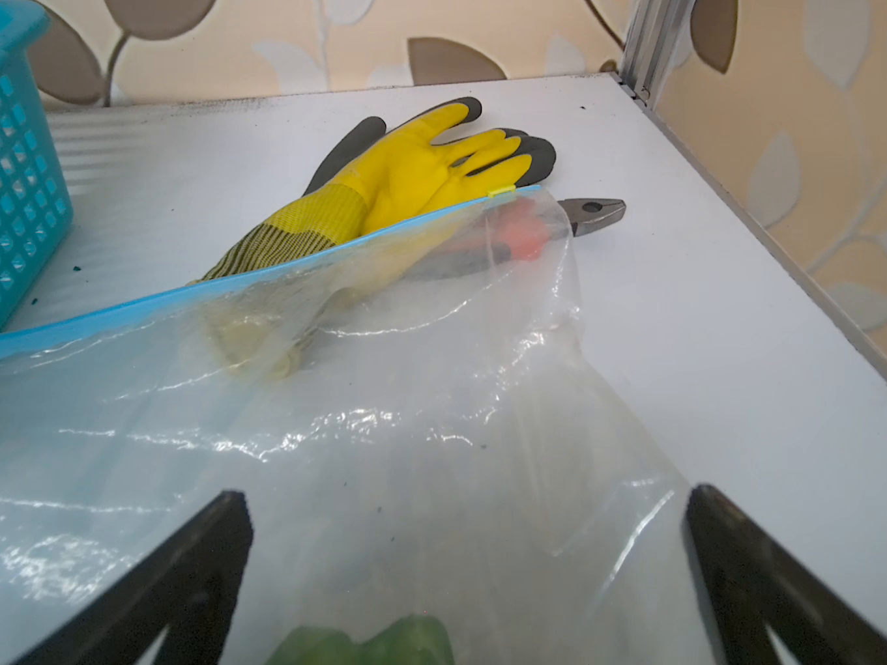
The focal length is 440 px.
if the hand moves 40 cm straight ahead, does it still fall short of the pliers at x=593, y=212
no
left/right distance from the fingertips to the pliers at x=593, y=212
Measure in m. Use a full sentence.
The lateral offset of the pliers at x=593, y=212 from the gripper fingertips is 0.087 m right.
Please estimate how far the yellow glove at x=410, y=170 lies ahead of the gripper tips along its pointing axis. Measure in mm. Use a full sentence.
The approach depth from the fingertips to the yellow glove at x=410, y=170 is about 209 mm.
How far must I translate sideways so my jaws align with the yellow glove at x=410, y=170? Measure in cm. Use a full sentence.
In the left-right direction, the yellow glove at x=410, y=170 is displaced from the claw by 3.1 cm left.
